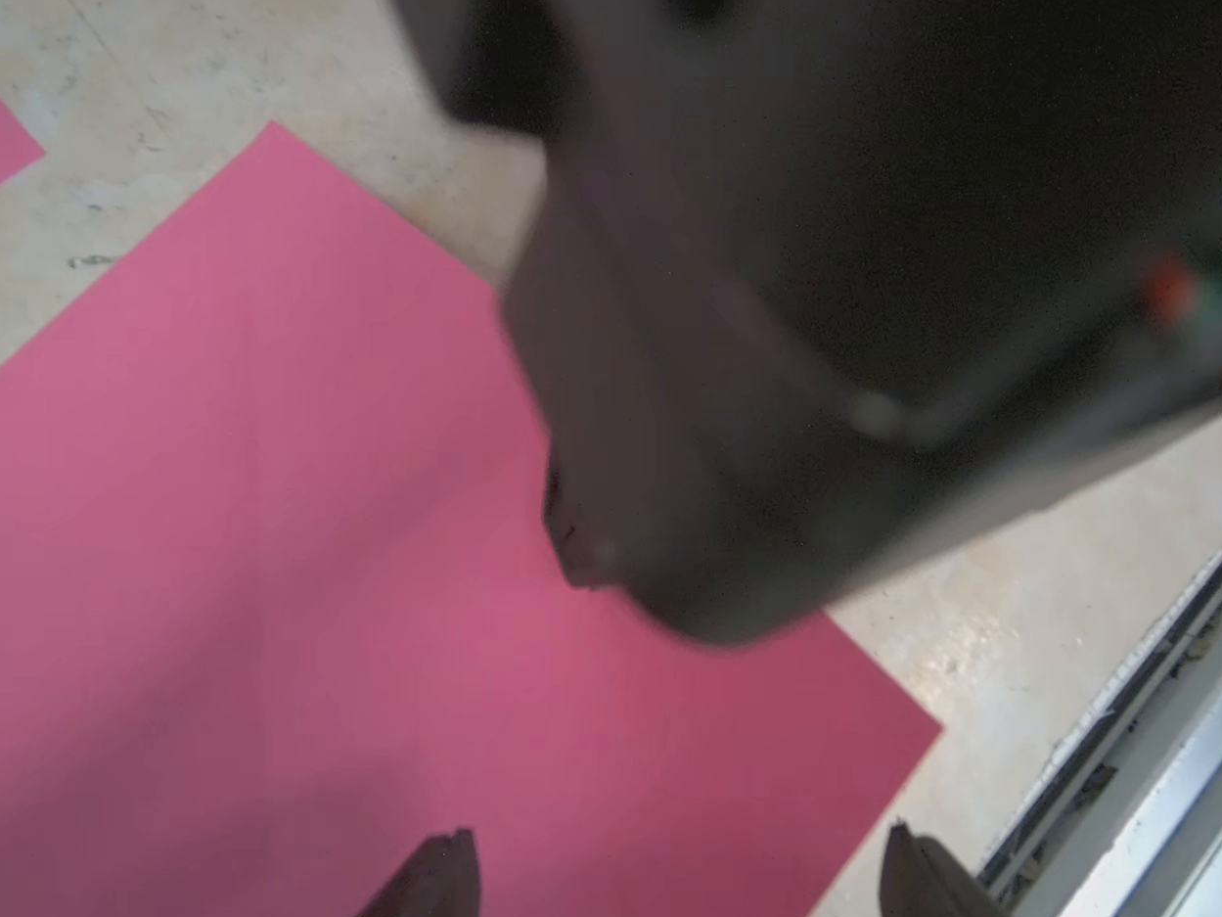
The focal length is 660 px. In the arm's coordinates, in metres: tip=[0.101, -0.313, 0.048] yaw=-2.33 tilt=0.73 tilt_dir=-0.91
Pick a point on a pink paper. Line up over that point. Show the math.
Pink paper: at (185, 642)
Going straight down, the gripper lands at: (628, 786)
Error right in the picture ~ -0.086 m
Error up in the picture ~ 0.027 m
Picture right, in the arm's axes = (cos(yaw), sin(yaw)) = (cos(-2.33), sin(-2.33)) = (-0.688, -0.725)
Picture up, in the arm's axes = (-sin(yaw), cos(yaw)) = (0.725, -0.688)
Move = error right * picture right + error up * picture up = -0.086 * (-0.688, -0.725) + 0.027 * (0.725, -0.688) = (0.079, 0.044) m
Target = tip + move = (0.101, -0.313) + (0.079, 0.044) = (0.180, -0.269) m
Length of the move = sqrt(0.079**2 + 0.044**2) = 0.090 m
Lined up already (within 0.02 m)? 0.090 >= 0.02, so no
